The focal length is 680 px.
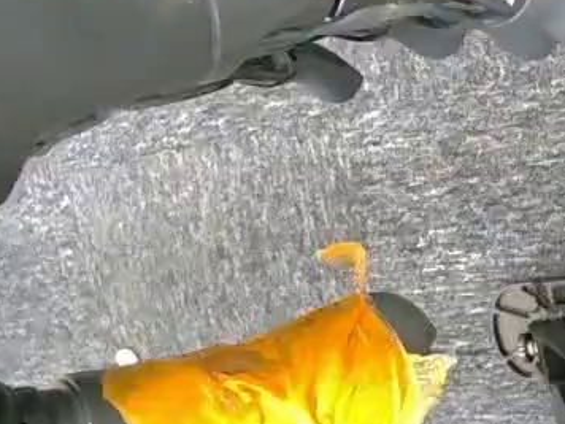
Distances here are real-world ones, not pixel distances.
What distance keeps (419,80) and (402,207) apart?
143 millimetres

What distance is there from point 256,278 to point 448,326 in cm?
28.5

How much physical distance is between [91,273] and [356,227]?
50.1cm

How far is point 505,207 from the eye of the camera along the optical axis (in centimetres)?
68.5

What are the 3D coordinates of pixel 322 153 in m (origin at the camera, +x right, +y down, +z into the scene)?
(0.051, -0.070, 0.830)

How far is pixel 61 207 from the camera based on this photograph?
3.787ft

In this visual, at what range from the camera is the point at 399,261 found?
78.2 centimetres

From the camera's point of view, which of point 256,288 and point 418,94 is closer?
point 418,94

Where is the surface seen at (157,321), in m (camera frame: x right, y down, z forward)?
(-0.174, 0.162, 1.060)

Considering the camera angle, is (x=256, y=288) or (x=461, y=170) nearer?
(x=461, y=170)

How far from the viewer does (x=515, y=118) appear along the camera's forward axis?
2.182 ft

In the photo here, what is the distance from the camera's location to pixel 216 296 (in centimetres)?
98.0

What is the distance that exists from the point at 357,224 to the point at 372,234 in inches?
0.87

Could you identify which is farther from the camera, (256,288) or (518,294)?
(256,288)

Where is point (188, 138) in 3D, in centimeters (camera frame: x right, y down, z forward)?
(-11.9, -9.6, 96.5)

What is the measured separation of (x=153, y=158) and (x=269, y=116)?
0.695 ft

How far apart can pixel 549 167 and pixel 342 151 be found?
256mm

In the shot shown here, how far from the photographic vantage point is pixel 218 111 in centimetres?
92.5

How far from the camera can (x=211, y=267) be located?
97.7 centimetres

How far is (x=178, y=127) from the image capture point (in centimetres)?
97.4

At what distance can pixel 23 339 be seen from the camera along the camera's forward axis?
127.3 cm
